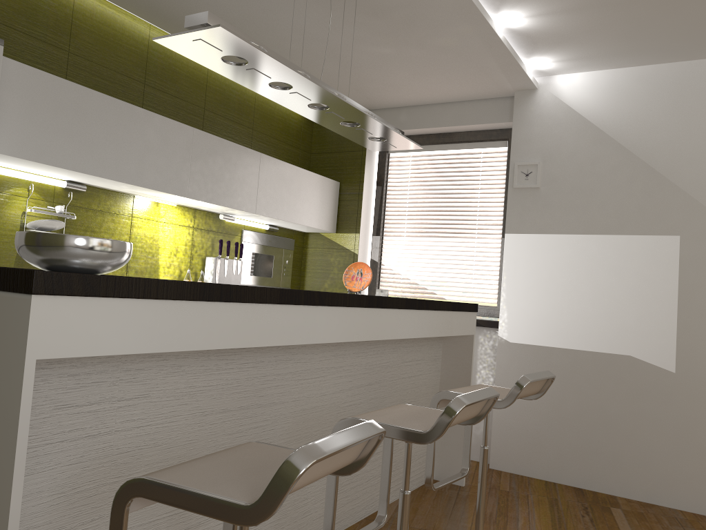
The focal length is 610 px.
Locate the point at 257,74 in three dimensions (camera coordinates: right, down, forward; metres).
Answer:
(-0.38, -0.77, 2.46)

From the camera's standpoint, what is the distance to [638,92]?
13.0 feet

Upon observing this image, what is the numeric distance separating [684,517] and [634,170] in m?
2.11

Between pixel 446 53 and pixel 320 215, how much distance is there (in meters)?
1.69

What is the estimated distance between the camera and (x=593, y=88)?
162 inches

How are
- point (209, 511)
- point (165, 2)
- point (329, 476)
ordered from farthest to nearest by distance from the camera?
point (165, 2) → point (329, 476) → point (209, 511)

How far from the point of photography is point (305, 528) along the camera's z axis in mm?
2653

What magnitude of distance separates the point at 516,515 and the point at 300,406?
5.11 ft

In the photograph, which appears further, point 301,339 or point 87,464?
point 301,339

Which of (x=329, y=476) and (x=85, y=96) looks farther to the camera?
(x=85, y=96)

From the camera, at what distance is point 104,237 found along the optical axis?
141 inches

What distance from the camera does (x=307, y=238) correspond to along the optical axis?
532 cm

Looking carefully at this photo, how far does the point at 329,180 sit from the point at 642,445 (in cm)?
297

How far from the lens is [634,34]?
11.6 ft

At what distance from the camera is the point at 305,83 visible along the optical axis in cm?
253

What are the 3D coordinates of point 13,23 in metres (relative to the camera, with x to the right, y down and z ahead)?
(-1.71, -1.21, 3.08)

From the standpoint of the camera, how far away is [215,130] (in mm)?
4341

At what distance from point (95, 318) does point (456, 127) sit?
3.76 metres

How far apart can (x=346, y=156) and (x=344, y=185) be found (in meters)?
0.24

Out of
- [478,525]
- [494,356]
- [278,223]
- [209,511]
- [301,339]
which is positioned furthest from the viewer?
[278,223]

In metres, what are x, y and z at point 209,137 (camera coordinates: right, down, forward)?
(-0.90, -0.80, 3.83)

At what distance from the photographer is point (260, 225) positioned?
4.77 meters

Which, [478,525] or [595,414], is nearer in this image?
[478,525]
